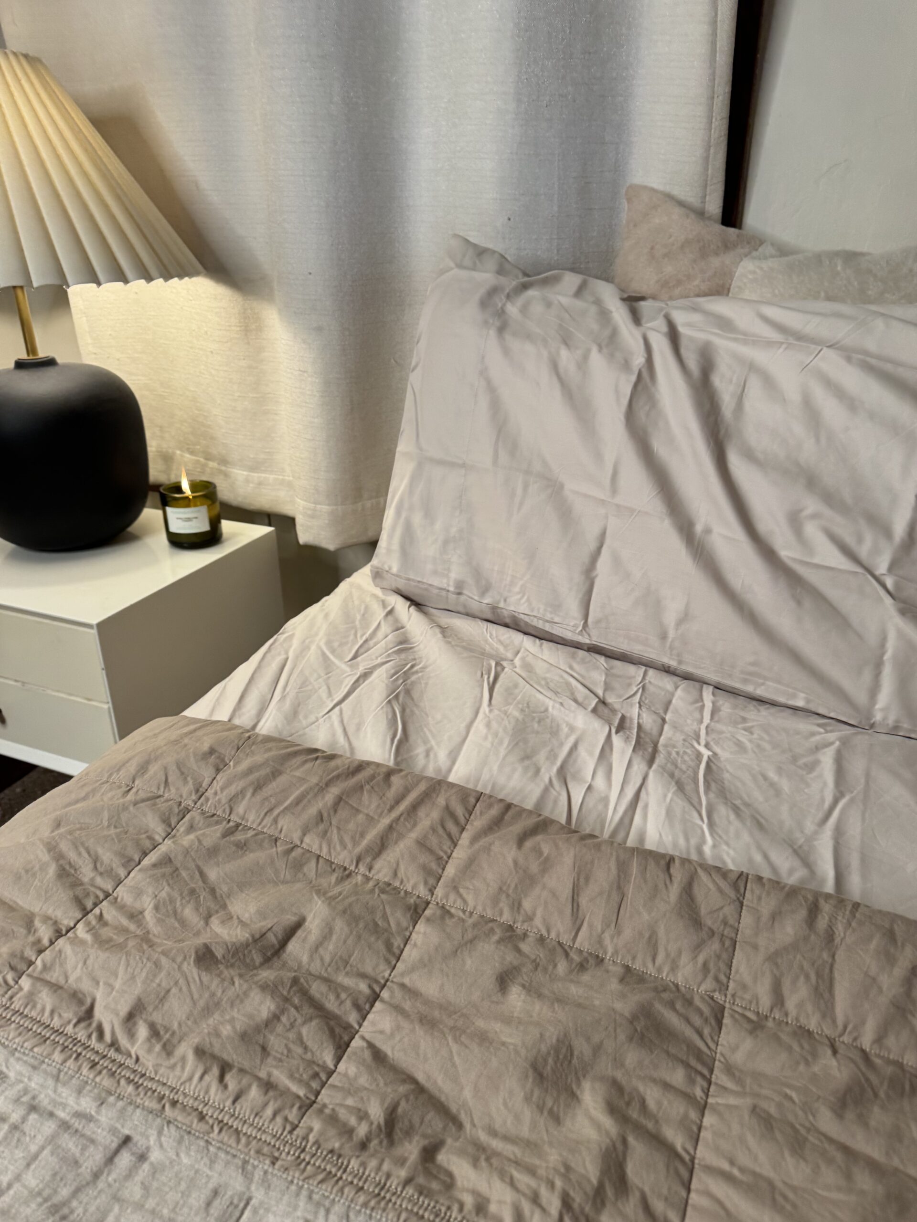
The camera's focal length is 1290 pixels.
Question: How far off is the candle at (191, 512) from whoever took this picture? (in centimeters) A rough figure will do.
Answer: about 157 cm

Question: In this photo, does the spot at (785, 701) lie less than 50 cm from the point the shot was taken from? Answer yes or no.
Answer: no

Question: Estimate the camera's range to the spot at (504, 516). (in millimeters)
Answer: about 1250 mm

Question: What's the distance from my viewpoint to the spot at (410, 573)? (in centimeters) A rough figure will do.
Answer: about 131 cm

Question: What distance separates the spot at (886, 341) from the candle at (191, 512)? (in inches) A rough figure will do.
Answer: about 33 in

